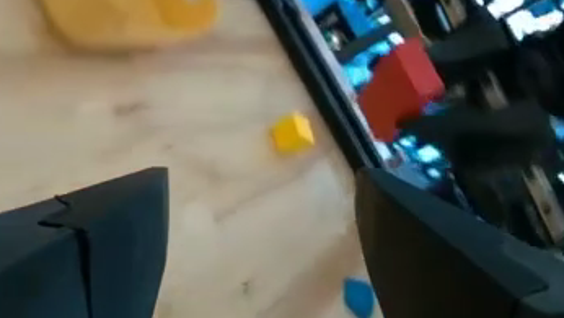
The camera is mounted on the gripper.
**Question:** Seen by the camera, which item is not farther right, the red block seen at (403, 87) or the yellow bar block seen at (292, 131)?
A. the yellow bar block
B. the red block
**Answer:** A. the yellow bar block

**Question:** Sweeping across the picture rightward, which of the red block seen at (403, 87) or the yellow bar block seen at (292, 131) gets touched first?
A. the yellow bar block
B. the red block
**Answer:** A. the yellow bar block

